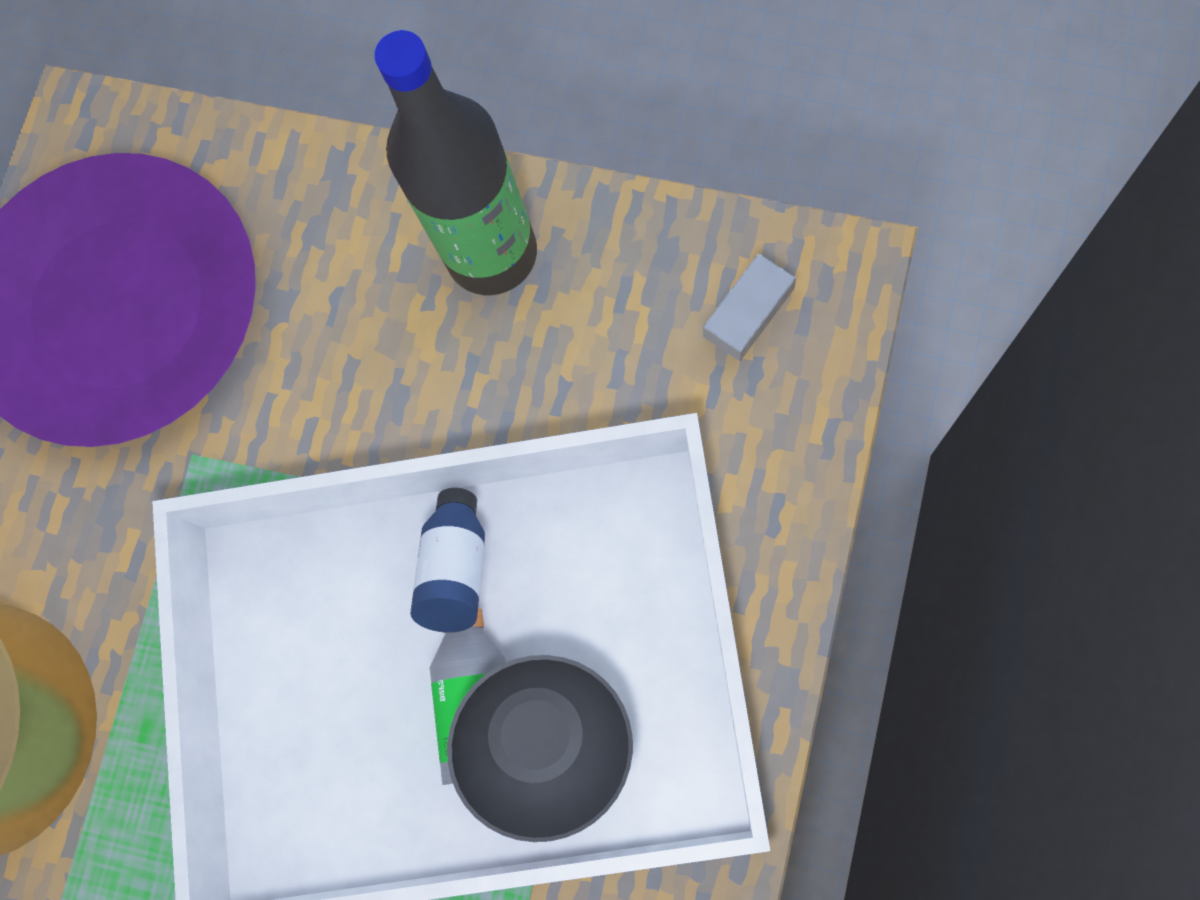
Operator: depth of the block at (749, 307)
A rough figure will do.
Robot: 97 cm
Operator: closer to camera: the plate at (118, 298) or the bottle at (454, 173)?
Robot: The bottle
Operator: please estimate depth for the bowl at (540, 748)
A rough figure will do.
Robot: 88 cm
